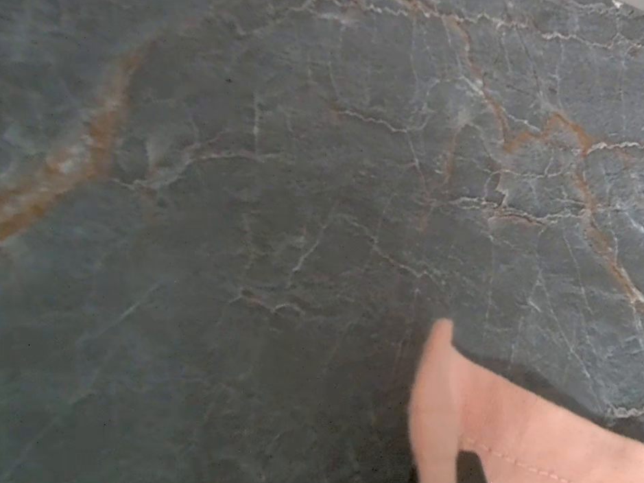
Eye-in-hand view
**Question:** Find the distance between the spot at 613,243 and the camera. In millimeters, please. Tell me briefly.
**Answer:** From the viewpoint of this photo, the spot at 613,243 is 106 millimeters away.

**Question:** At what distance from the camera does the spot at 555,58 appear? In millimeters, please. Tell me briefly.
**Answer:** The spot at 555,58 is at a depth of 110 millimeters.

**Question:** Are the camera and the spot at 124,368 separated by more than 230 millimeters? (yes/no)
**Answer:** no

